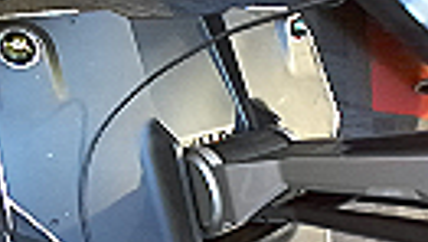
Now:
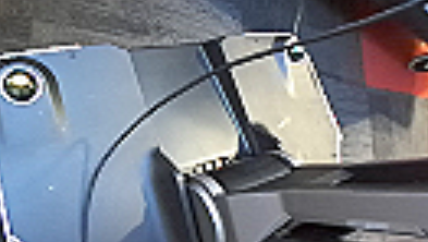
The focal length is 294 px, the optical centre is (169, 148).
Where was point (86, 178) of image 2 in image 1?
[84, 147]
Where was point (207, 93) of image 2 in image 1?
[207, 66]
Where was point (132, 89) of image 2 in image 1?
[132, 58]
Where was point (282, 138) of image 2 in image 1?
[282, 116]
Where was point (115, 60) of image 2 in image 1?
[115, 27]
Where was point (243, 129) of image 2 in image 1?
[243, 106]
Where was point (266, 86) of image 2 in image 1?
[267, 62]
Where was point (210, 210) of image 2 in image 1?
[207, 180]
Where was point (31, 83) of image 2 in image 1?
[28, 47]
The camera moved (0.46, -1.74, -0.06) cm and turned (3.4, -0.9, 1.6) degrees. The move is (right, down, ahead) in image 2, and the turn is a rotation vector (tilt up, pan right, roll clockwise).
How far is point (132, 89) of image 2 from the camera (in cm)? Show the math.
Match in image 1: (132, 58)
Lens distortion: small
With the camera's turn undone = (132, 58) rotated by (-3.4, 0.9, -1.6) degrees = (135, 78)
Parallax in y = 78 - 89 = -11 px
Pixels from centre = 78 - 148 = -70 px
Depth = (focal length * move down - pixels from centre * move ahead) / parallax = (294 * (-1.74) - (-70) * (-0.06)) / (-11) = (-511.56 - 4.2) / (-11) = -515.76 / (-11) = 46.9 cm
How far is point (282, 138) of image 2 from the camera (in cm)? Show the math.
Match in image 1: (282, 116)
Lens distortion: small
With the camera's turn undone = (282, 116) rotated by (-3.4, 0.9, -1.6) degrees = (286, 130)
Parallax in y = 130 - 138 = -8 px, too small to triangulate
Estimated depth ~ 57.5 cm
